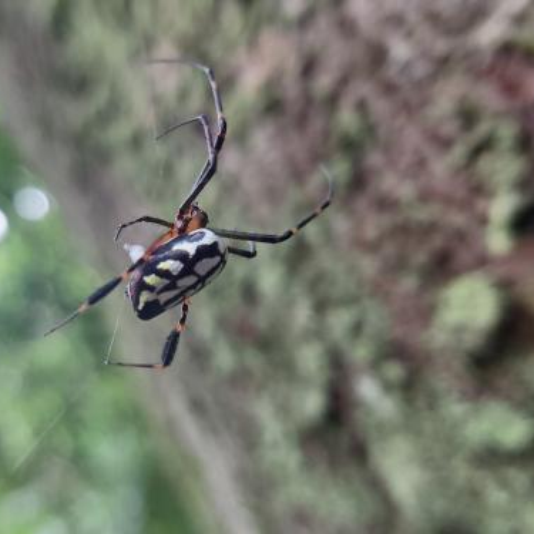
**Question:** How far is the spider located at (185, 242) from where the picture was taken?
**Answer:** roughly 0.080m

